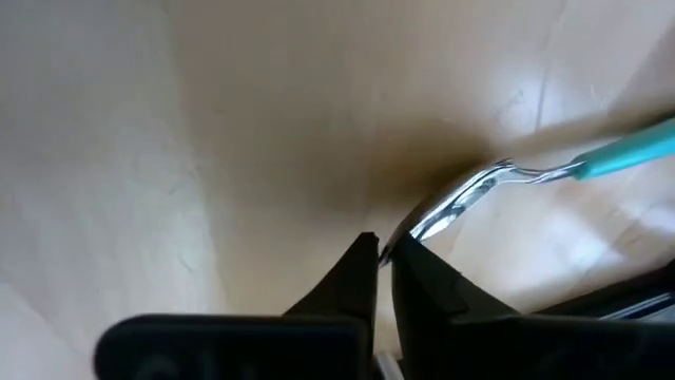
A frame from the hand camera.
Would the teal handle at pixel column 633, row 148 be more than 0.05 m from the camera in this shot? Yes.
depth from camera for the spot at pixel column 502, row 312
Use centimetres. The spot at pixel column 502, row 312 sits about 6.0 cm away.
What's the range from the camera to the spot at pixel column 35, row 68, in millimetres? Its depth is about 63 mm.
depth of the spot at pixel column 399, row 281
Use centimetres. Looks like 8.2 cm.
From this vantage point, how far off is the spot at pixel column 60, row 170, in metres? I'd estimate 0.077 m.
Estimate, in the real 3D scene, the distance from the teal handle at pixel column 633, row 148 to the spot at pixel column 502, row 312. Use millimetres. About 111 mm, straight-line.
